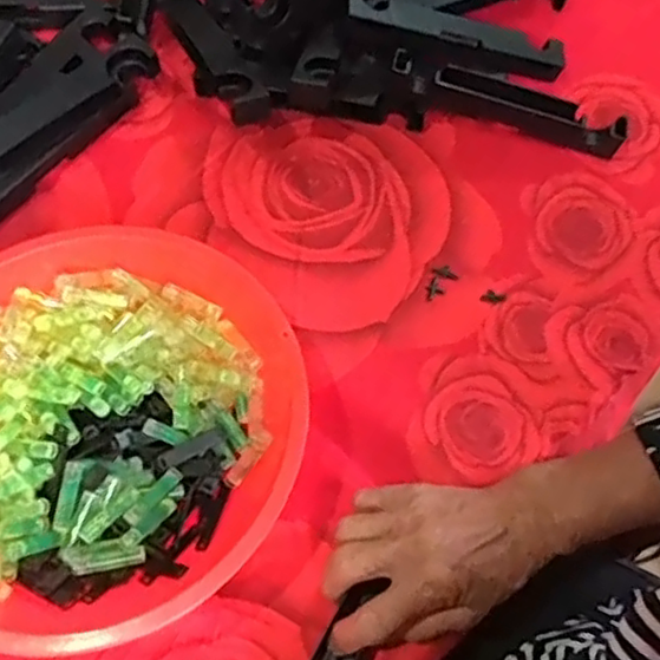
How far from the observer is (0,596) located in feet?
1.46

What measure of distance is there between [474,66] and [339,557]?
0.43 m

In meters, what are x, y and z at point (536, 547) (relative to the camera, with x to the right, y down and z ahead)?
(0.117, 0.122, 0.445)

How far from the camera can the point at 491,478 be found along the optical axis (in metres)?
0.52

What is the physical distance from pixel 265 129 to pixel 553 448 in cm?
34.2

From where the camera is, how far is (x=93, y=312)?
515 mm

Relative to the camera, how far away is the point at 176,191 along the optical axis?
621 millimetres

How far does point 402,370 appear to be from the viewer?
55.3 centimetres

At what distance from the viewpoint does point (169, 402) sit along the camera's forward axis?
1.668 feet

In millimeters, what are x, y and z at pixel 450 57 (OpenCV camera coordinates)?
(103, -233, 655)

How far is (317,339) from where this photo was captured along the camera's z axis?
0.55m

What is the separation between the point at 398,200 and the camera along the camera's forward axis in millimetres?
629

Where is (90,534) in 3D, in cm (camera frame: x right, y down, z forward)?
(-14.3, 12.1, 48.0)

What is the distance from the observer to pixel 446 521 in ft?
1.44

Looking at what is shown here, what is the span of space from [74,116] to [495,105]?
0.34m

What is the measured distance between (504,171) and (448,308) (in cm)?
15.0
